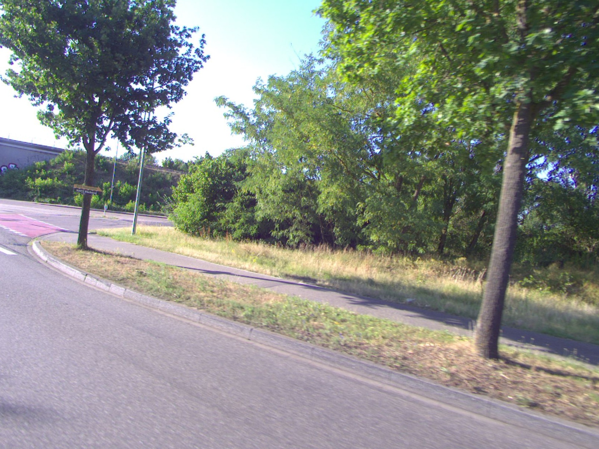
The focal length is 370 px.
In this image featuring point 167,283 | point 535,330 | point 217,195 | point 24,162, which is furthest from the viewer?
point 24,162

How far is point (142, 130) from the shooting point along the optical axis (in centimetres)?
984

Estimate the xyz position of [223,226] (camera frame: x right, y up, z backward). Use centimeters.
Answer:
(-415, -10, -1988)

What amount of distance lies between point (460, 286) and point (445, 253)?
336 inches

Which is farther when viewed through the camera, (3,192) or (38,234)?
(3,192)

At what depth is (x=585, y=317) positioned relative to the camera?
8984 millimetres

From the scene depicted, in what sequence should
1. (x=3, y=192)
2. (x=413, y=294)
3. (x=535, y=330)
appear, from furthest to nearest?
(x=3, y=192)
(x=413, y=294)
(x=535, y=330)

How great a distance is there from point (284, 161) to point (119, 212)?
30.7 m

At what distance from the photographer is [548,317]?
871 centimetres

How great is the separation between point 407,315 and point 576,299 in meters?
7.41

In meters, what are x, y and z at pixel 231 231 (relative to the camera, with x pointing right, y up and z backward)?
(-3.67, -0.34, -19.88)

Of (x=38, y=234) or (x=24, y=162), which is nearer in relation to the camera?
(x=38, y=234)

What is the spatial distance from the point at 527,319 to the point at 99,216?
33740mm

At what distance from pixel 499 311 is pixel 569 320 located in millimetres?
5378

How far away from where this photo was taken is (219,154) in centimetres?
2292

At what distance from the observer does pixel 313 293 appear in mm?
8669

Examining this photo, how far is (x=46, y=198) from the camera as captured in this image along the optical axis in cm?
4022

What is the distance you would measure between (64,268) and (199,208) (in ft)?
43.4

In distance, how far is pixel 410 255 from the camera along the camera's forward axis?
16.0m

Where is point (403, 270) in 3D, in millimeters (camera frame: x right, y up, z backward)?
(4074, -1745, -14697)

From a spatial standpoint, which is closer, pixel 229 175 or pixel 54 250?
pixel 54 250

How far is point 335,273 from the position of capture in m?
12.2

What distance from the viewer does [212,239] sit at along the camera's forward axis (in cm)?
2080
